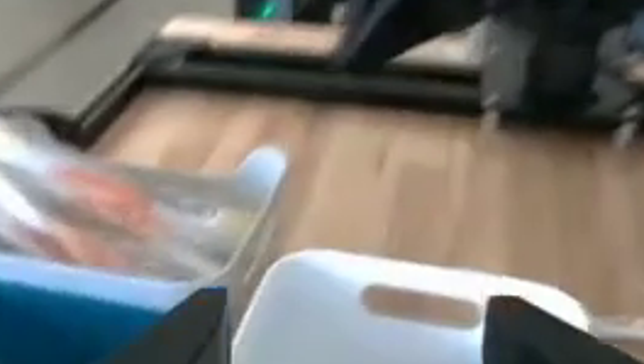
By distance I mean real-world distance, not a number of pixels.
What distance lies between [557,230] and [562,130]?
148 mm

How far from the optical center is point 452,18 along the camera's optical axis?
0.443 meters

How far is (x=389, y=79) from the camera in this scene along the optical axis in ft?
2.320

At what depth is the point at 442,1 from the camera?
17.21 inches

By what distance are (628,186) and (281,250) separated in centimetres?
26.1

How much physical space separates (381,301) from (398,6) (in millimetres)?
160

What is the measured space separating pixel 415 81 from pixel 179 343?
650 millimetres

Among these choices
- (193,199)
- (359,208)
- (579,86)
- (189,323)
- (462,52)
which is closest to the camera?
(189,323)

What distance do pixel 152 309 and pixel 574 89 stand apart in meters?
0.432

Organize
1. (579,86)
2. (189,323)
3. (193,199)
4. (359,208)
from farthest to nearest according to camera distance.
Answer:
(579,86) → (359,208) → (193,199) → (189,323)

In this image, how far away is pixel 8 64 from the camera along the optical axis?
3.017 m

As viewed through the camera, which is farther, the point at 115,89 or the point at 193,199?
the point at 115,89

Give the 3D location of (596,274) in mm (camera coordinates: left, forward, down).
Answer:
(-168, 491, 57)

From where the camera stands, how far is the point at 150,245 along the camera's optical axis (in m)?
0.432

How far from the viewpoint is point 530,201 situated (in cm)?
56.1

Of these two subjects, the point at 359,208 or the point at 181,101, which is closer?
the point at 359,208

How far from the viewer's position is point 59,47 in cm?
316.6

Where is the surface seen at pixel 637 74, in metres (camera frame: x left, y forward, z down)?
(-0.273, 0.697, -0.093)

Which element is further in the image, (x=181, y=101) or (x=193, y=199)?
(x=181, y=101)

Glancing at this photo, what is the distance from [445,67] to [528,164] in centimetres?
16.5

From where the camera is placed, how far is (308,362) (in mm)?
390

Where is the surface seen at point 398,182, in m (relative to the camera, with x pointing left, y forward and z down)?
(-0.056, 0.584, 0.000)

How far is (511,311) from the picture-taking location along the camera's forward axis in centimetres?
9.8
